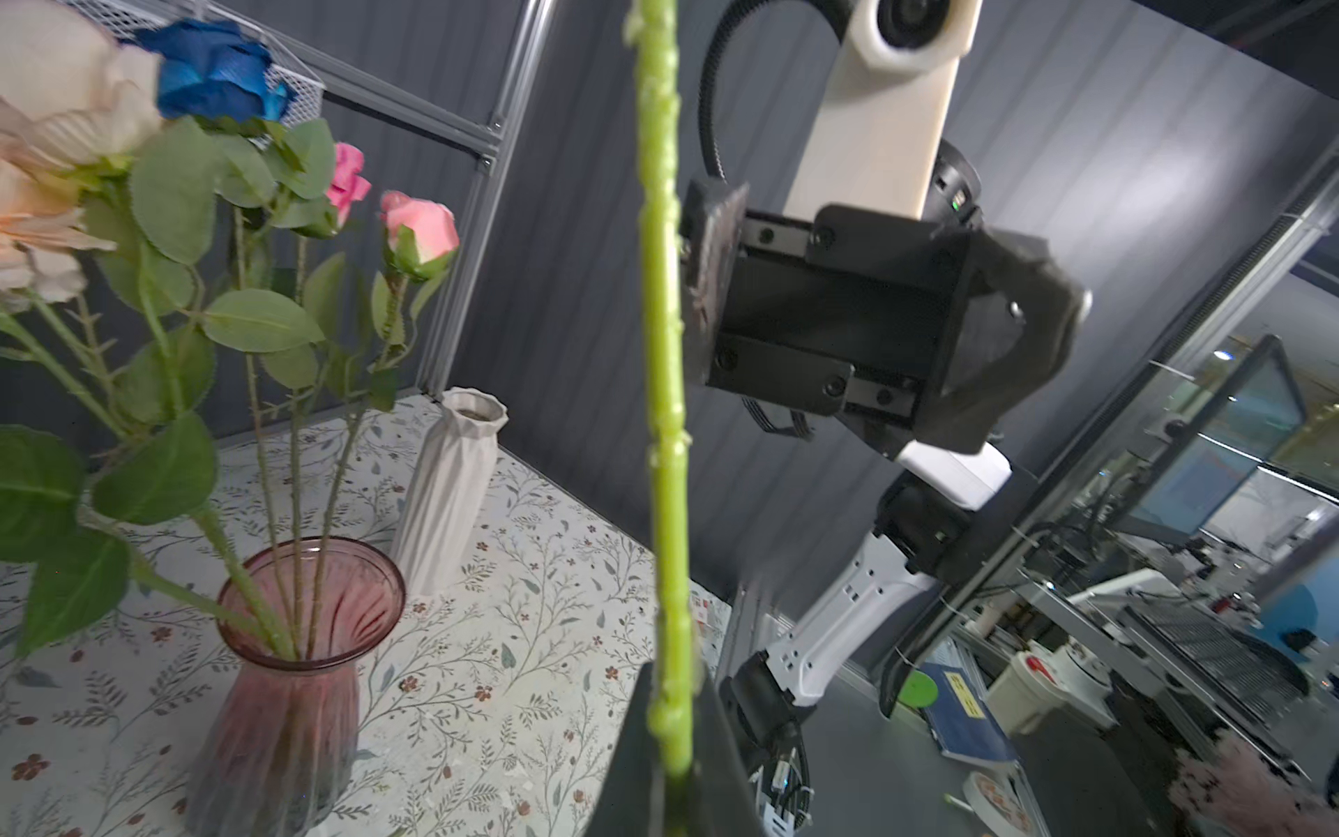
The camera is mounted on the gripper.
(1) Which half of the photo, left or right, would you crop off to get rid of the white ribbed vase?
Solution: Left
(2) After a top-bottom mirror of this image, would the white ribbed vase sit in the left or right half?
Solution: Left
